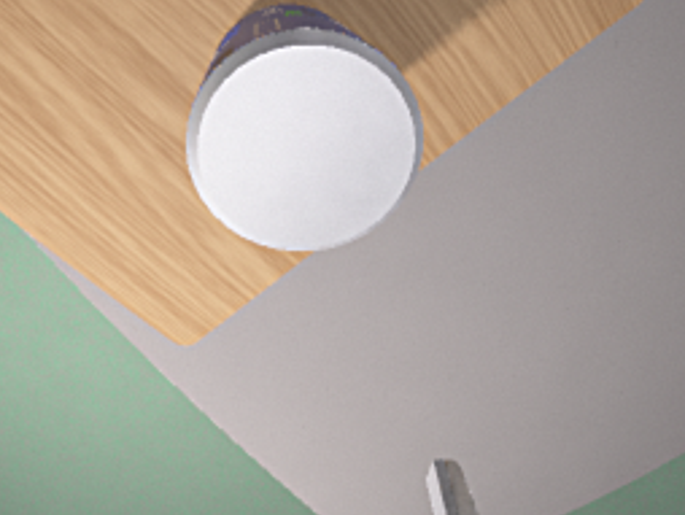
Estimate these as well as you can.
> Depth-wise, how much farther is the point at [322, 427] than the point at [546, 208]?
A) 6 centimetres
B) 8 centimetres
C) 12 centimetres
B
> Compared with the can at [303, 130], is the point at [675, 192] closer to the camera?
A) No
B) Yes
A
> What distance separates the point at [138, 454] from the camera?
A) 199 centimetres
B) 129 centimetres
B
